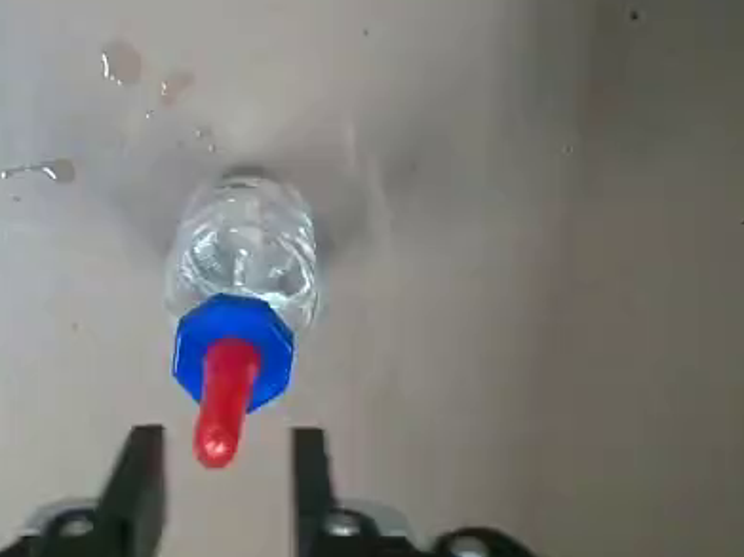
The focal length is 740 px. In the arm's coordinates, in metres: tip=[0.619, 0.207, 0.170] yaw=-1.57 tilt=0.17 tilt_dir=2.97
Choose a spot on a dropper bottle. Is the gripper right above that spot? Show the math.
Dropper bottle: at (240, 268)
Going straight down, the gripper lands at: (241, 383)
Offset right in the image: about -0.004 m
Offset up in the image: about 0.012 m
Image right, in the arm's axes = (cos(yaw), sin(yaw)) = (cos(-1.57), sin(-1.57)) = (0.001, -1.000)
Image up, in the arm's axes = (-sin(yaw), cos(yaw)) = (1.000, 0.001)
Move = offset right * image right + offset up * image up = -0.004 * (0.001, -1.000) + 0.012 * (1.000, 0.001) = (0.012, 0.004) m
Goal = tip + move = (0.619, 0.207) + (0.012, 0.004) = (0.631, 0.211) m
Distance to move = sqrt(0.012^2 + 0.004^2) = 0.013 m
Lined up (within 0.02 m)? 0.013 < 0.02, so yes
